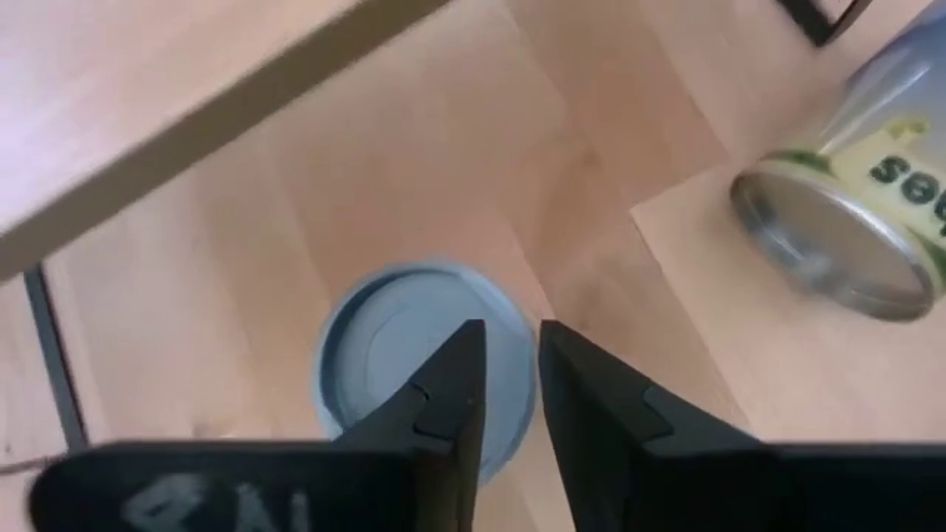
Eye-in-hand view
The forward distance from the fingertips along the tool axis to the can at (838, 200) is 3.0 centimeters.
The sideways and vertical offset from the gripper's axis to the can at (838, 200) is 8.8 centimeters right and 2.7 centimeters up.
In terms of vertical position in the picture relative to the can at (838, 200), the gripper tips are further down.
